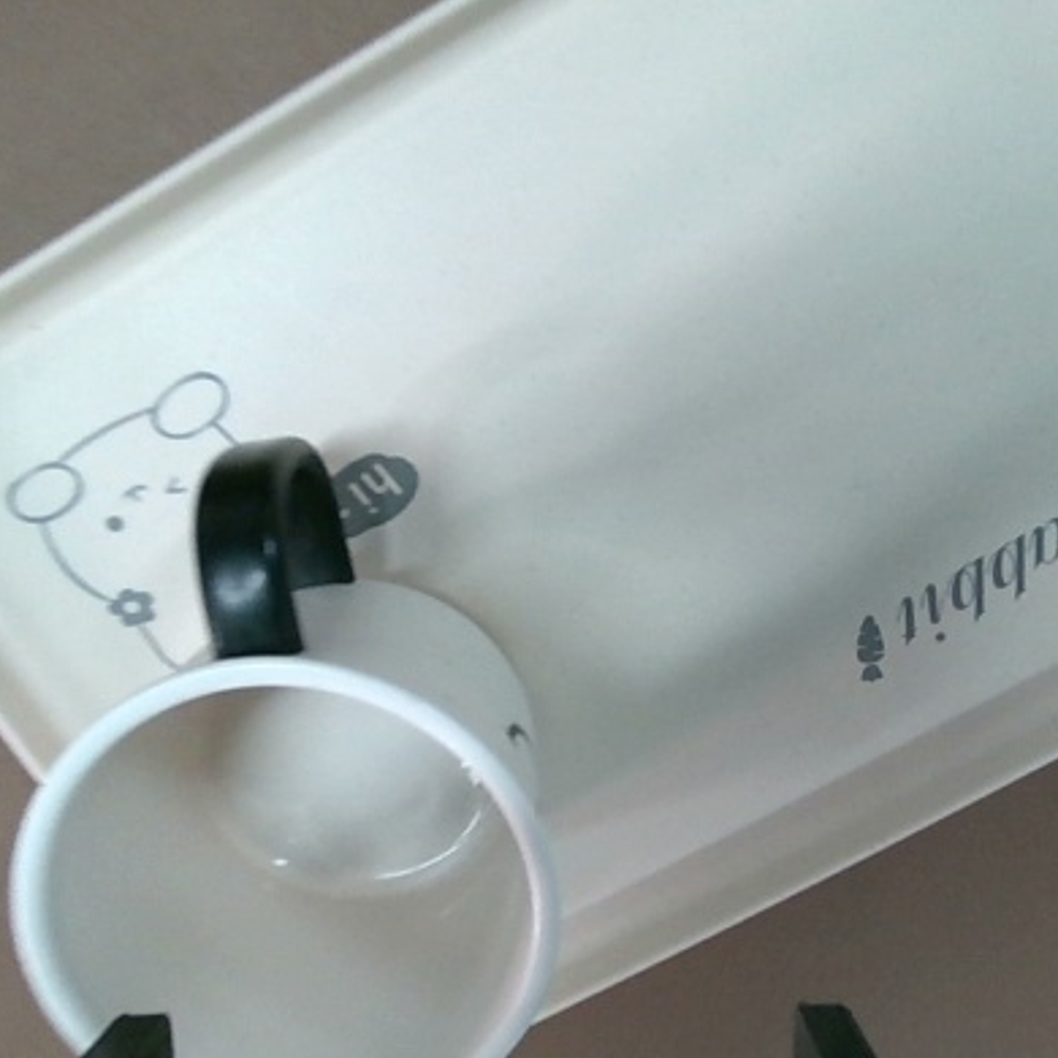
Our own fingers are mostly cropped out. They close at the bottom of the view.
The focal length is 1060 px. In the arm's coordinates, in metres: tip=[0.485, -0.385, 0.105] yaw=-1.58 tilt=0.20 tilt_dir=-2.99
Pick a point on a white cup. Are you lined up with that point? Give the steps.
White cup: pixel (291, 910)
Where the gripper would land: (496, 891)
Gap right in the picture ≈ -0.052 m
Gap up in the picture ≈ -0.029 m
Picture right, in the arm's axes = (cos(yaw), sin(yaw)) = (cos(-1.58), sin(-1.58)) = (-0.009, -1.000)
Picture up, in the arm's axes = (-sin(yaw), cos(yaw)) = (1.000, -0.009)
Move = gap right × picture right + gap up × picture up = -0.052 × (-0.009, -1.000) + (-0.029) × (1.000, -0.009) = (-0.029, 0.052) m
Goal = tip + move = (0.485, -0.385) + (-0.029, 0.052) = (0.456, -0.333) m
Distance to move = √((-0.029)² + 0.052²) = 0.060 m
Lined up (within 0.02 m)? 0.060 ≥ 0.02, so no
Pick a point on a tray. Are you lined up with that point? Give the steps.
Tray: pixel (820, 329)
Where the gripper would land: (496, 891)
Gap right in the picture ≈ 0.078 m
Gap up in the picture ≈ 0.105 m
Picture right, in the arm's axes = (cos(yaw), sin(yaw)) = (cos(-1.58), sin(-1.58)) = (-0.009, -1.000)
Picture up, in the arm's axes = (-sin(yaw), cos(yaw)) = (1.000, -0.009)
Move = gap right × picture right + gap up × picture up = 0.078 × (-0.009, -1.000) + 0.105 × (1.000, -0.009) = (0.104, -0.079) m
Goal = tip + move = (0.485, -0.385) + (0.104, -0.079) = (0.589, -0.464) m
Distance to move = √(0.104² + (-0.079)²) = 0.131 m
Lined up (within 0.02 m)? 0.131 ≥ 0.02, so no
